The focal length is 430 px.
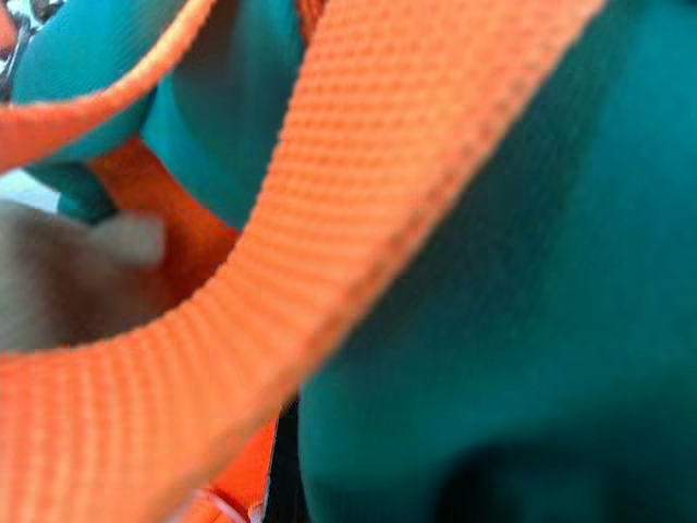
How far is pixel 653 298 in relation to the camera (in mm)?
38

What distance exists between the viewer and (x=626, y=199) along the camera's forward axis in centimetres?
3.8

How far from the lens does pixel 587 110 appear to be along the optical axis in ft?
0.124

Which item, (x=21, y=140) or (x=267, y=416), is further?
(x=21, y=140)

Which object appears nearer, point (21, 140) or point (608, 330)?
point (608, 330)

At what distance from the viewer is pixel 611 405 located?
0.042m

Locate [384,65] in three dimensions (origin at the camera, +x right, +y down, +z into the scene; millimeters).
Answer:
(5, -21, 47)

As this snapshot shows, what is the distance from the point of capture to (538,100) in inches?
1.53

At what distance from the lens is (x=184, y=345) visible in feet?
0.175

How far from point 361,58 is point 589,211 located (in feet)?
0.096

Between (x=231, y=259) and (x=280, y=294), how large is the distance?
14 millimetres

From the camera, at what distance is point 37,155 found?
7.3 cm

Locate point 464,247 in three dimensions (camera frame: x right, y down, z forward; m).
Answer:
(0.013, -0.001, 0.044)

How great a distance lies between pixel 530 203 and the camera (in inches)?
1.62

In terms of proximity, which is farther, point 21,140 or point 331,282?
point 21,140

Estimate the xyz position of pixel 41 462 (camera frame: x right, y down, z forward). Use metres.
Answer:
(-0.030, 0.020, 0.042)

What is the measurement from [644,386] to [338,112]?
0.042 meters

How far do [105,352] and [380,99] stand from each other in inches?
1.84

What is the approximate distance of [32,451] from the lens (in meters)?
0.043
